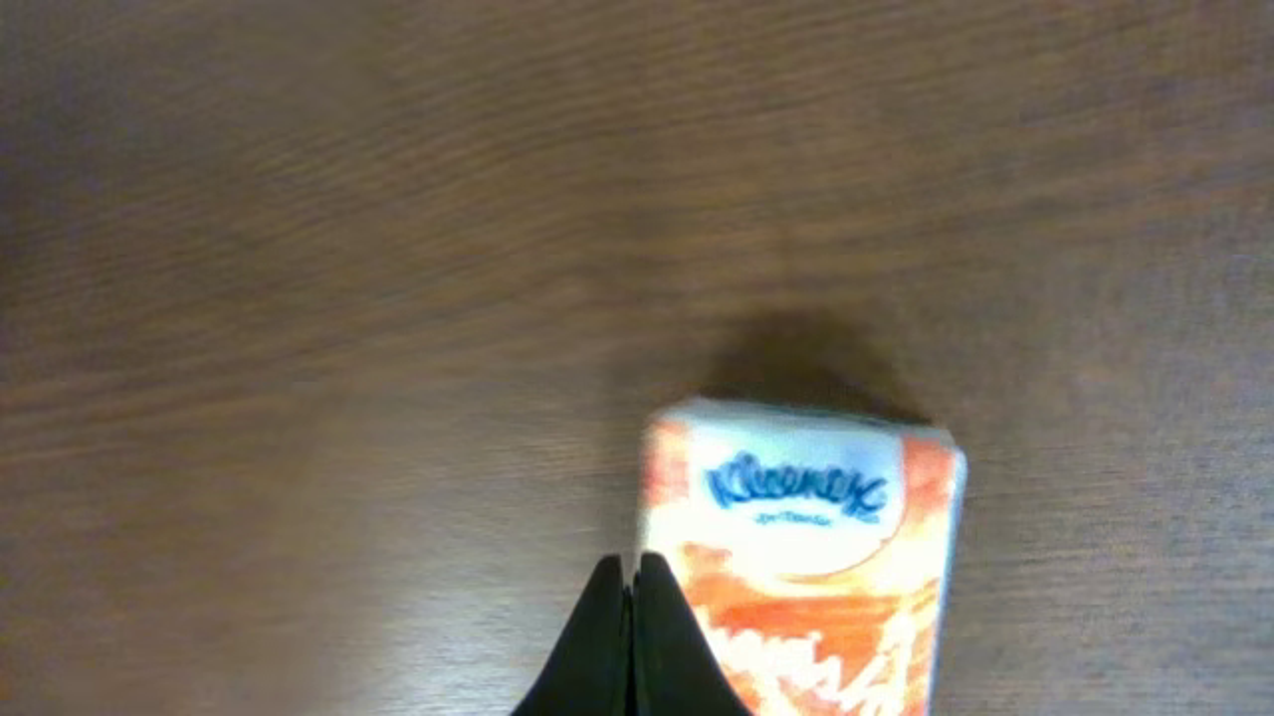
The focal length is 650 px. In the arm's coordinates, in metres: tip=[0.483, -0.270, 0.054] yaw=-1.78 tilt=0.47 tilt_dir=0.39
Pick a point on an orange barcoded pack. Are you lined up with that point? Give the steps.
Orange barcoded pack: at (803, 498)
Going straight down, the gripper lands at: (667, 536)
Offset right in the image ≈ 0.024 m
Offset up in the image ≈ 0.009 m
Image right, in the arm's axes = (cos(yaw), sin(yaw)) = (cos(-1.78), sin(-1.78)) = (-0.208, -0.978)
Image up, in the arm's axes = (-sin(yaw), cos(yaw)) = (0.978, -0.208)
Move = offset right × image right + offset up × image up = 0.024 × (-0.208, -0.978) + 0.009 × (0.978, -0.208) = (0.004, -0.025) m
New position = tip + move = (0.483, -0.270) + (0.004, -0.025) = (0.487, -0.295) m
Length of the move = √(0.004² + (-0.025)²) = 0.025 m
Lined up (within 0.02 m)? 0.025 ≥ 0.02, so no
